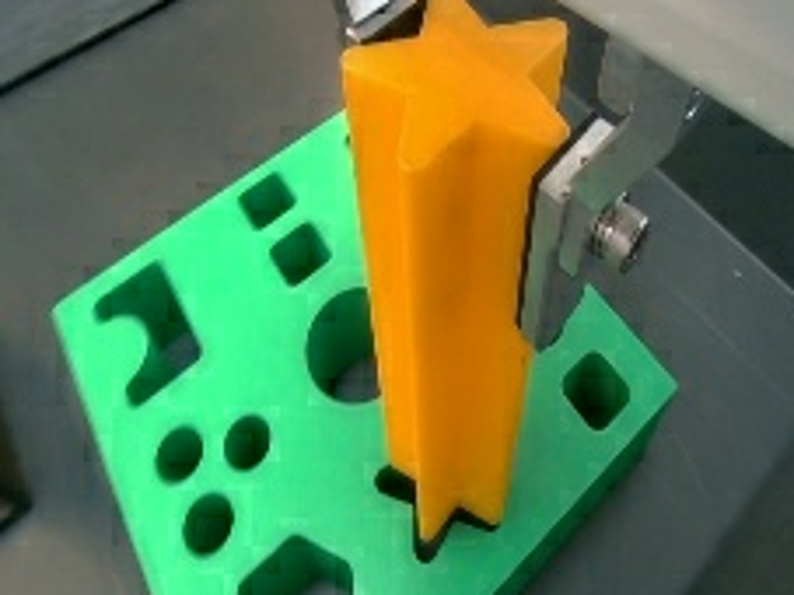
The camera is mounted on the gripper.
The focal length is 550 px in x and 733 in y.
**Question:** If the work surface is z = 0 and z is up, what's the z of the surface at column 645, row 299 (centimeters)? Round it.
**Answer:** ~0 cm.

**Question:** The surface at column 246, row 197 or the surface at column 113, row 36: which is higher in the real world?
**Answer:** The surface at column 246, row 197.

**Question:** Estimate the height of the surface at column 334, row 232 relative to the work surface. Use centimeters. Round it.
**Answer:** ~5 cm.

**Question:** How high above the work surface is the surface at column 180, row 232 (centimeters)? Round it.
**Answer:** ~5 cm.

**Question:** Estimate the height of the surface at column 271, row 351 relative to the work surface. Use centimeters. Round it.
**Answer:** ~5 cm.

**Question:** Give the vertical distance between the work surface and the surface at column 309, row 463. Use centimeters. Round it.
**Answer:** ~5 cm.

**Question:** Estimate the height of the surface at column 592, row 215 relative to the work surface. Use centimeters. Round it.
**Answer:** ~19 cm.

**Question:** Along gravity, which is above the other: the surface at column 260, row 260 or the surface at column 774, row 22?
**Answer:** The surface at column 774, row 22.

